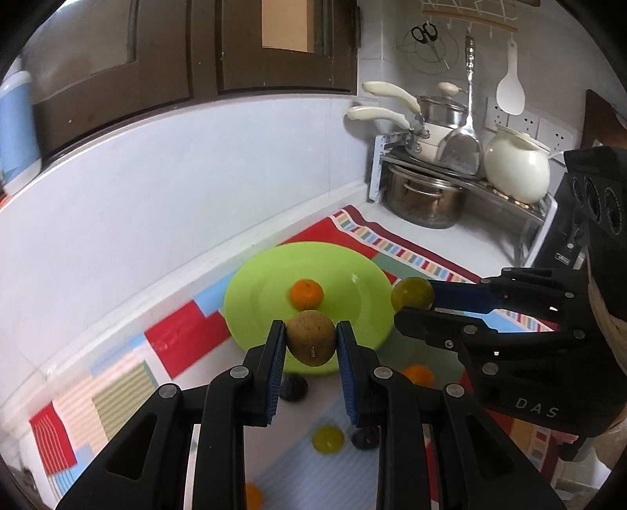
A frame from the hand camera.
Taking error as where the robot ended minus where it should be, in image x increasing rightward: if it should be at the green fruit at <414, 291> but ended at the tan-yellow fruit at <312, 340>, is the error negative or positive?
negative
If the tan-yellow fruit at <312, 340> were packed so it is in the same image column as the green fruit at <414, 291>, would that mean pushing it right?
yes
